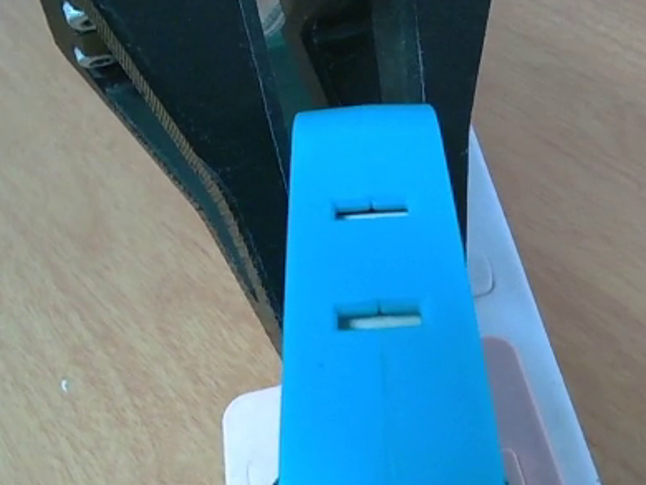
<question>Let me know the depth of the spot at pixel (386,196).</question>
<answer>That's 0.067 meters.</answer>
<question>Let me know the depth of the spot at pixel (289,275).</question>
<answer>That's 0.061 meters.</answer>
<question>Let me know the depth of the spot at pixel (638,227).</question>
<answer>That's 0.238 meters.</answer>
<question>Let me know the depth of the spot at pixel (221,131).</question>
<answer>That's 0.084 meters.</answer>
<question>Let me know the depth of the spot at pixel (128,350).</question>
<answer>That's 0.248 meters.</answer>
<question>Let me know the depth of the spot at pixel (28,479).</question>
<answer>That's 0.224 meters.</answer>
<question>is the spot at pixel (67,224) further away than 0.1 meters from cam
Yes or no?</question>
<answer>Yes.</answer>
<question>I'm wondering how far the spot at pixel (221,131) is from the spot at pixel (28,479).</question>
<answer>Straight line: 0.188 meters.</answer>
